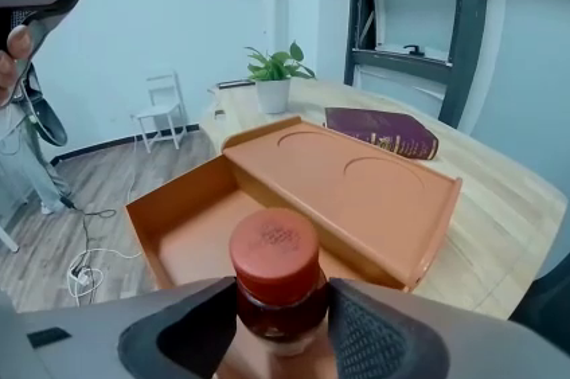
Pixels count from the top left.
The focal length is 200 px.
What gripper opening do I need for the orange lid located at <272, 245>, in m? Around 0.035 metres across.
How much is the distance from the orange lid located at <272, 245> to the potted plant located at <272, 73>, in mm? That's roughly 560 millimetres.
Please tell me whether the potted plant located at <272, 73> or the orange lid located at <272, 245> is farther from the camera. The potted plant, it's more distant.
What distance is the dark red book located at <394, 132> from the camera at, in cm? Looks like 35.9 centimetres.
